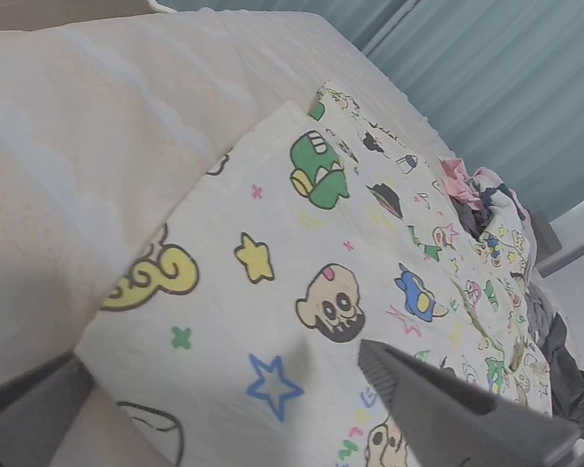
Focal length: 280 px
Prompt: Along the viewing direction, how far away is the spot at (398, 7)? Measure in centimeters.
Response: Approximately 97.8 centimeters

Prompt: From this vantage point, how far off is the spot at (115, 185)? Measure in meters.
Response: Approximately 0.093 meters

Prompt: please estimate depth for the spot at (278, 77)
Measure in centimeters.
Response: Approximately 27.4 centimeters

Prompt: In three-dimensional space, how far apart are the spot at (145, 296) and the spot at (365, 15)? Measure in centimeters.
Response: Approximately 140.6 centimeters

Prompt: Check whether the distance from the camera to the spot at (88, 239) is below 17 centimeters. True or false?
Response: True

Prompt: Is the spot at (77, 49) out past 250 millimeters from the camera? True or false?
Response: False

